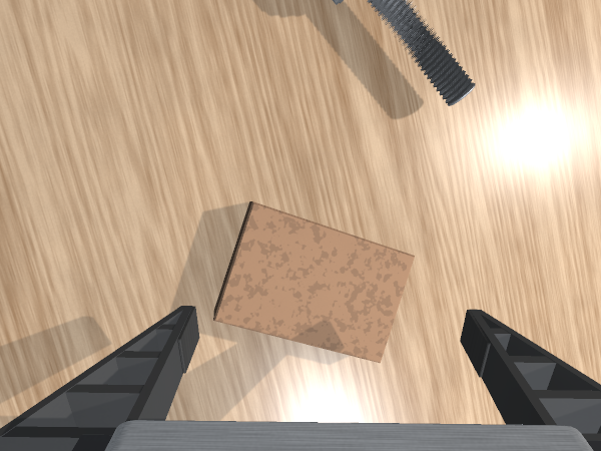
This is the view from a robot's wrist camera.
* **depth at the bolt at 414,37 (cm):** 18.0
* **the box at 313,284 z-depth (cm):** 17.9
* **the box at 313,284 / the point at 310,84 distance (cm):** 10.0
* **the point at 246,287 vs the point at 416,116 nearer:** point at 246,287
* **range to the point at 193,402 (cm):** 19.1
* **viewer distance to the point at 310,84 (cm):** 19.4
* **the point at 324,113 distance to camera (cm):** 19.6
